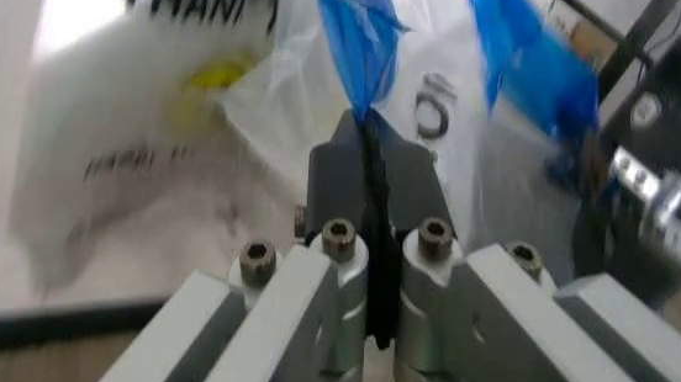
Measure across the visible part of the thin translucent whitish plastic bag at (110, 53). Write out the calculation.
Real size ≈ 17.7 cm
Endpoints: (36, 40), (240, 76)
Size in the image = √((240 - 36)² + (76 - 40)²) = 207 px
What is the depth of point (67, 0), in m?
0.27
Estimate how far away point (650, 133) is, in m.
0.63
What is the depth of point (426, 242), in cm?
8.7
